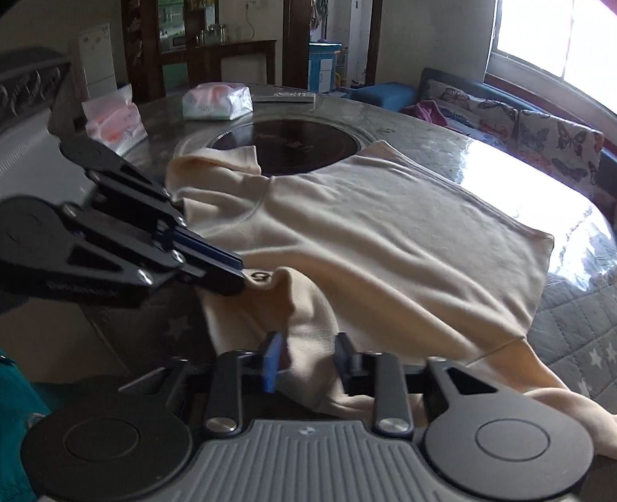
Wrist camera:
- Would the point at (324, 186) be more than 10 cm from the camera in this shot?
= Yes.
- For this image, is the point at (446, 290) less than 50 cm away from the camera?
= Yes.
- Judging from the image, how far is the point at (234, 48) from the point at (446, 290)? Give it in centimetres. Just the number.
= 242.4
